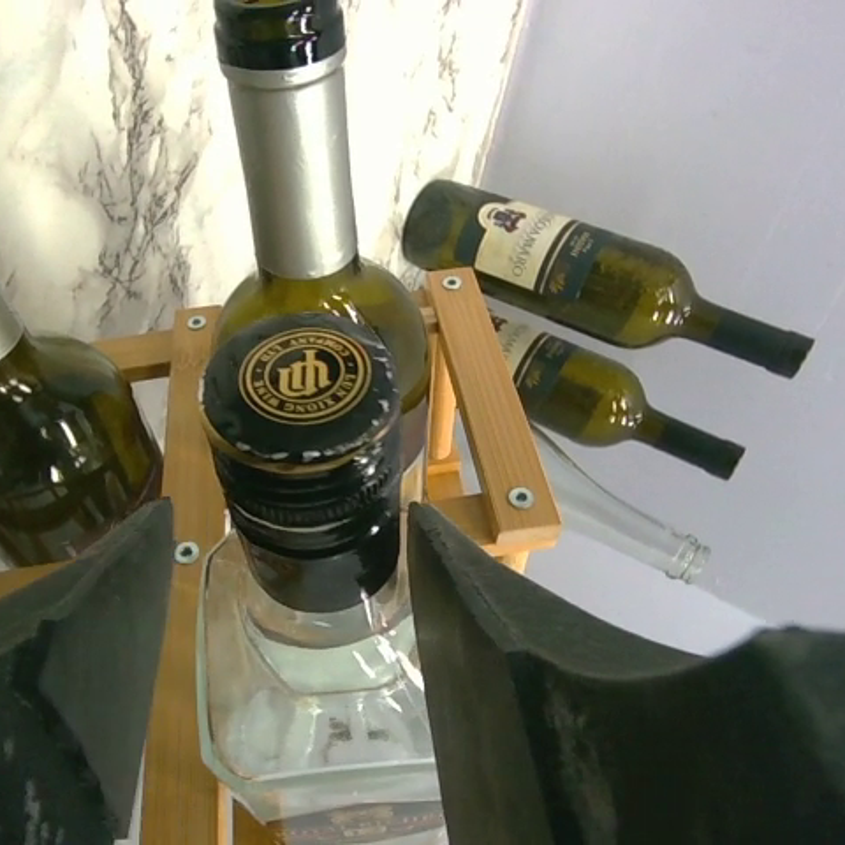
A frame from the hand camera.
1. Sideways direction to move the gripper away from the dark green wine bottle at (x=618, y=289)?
left
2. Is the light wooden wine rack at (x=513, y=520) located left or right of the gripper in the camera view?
right
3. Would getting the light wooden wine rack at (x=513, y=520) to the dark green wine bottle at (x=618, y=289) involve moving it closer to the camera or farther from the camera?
farther
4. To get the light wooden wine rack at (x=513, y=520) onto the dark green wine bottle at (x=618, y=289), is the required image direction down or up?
up
